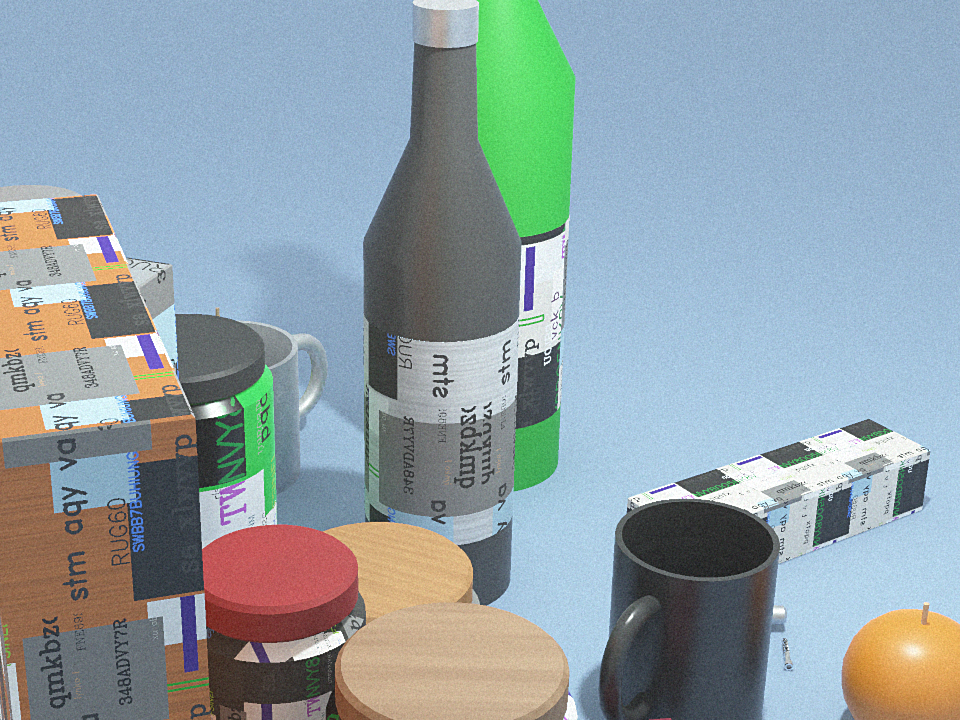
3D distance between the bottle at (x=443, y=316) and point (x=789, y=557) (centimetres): 25.3
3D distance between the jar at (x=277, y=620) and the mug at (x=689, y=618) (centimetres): 21.9
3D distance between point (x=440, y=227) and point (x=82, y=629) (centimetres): 36.4
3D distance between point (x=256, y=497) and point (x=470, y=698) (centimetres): 32.1
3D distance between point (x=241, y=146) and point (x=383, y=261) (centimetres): 80.7
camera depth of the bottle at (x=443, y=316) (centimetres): 80.5
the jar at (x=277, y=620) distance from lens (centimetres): 59.6
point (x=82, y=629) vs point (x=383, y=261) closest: point (x=82, y=629)
